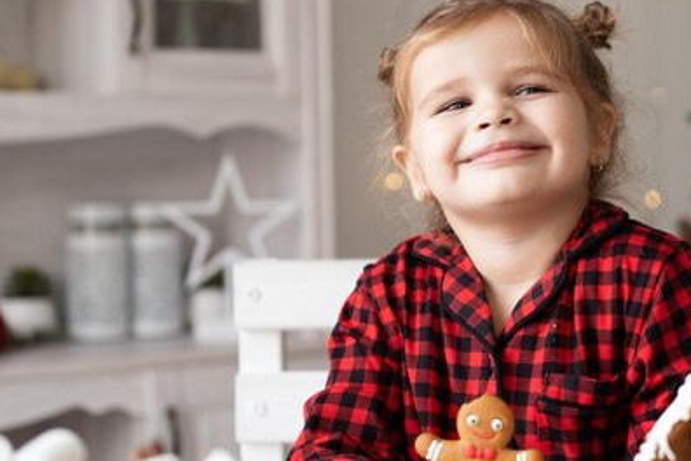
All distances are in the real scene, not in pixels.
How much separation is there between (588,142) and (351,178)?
1856mm

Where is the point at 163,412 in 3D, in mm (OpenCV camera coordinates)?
(-310, 310, 2371)

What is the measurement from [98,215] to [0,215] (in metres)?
0.22

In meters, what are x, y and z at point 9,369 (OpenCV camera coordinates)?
(-0.54, 0.22, 2.23)

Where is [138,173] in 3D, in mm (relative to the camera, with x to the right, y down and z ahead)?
(-412, -113, 2774)

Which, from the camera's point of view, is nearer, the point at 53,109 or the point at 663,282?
the point at 663,282

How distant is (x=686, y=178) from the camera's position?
11.3 ft

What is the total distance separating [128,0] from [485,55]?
1.48 m

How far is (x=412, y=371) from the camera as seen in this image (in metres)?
1.07

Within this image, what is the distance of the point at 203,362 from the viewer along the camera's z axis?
2.41 meters

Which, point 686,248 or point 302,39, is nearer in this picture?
point 686,248

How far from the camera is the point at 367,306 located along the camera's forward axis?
1.09 m

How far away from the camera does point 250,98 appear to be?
253cm

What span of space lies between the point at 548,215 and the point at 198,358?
1.42m

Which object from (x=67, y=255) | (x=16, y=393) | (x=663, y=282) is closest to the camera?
(x=663, y=282)

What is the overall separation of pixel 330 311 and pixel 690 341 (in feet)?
1.15

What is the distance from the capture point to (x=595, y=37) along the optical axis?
1166mm

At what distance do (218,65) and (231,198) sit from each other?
0.39 m

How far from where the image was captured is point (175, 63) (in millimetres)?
2458

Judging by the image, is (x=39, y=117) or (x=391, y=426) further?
(x=39, y=117)

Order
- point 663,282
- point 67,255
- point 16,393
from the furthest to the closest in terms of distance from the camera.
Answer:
1. point 67,255
2. point 16,393
3. point 663,282

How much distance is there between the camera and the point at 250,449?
1.27 meters

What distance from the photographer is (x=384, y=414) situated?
3.46 ft
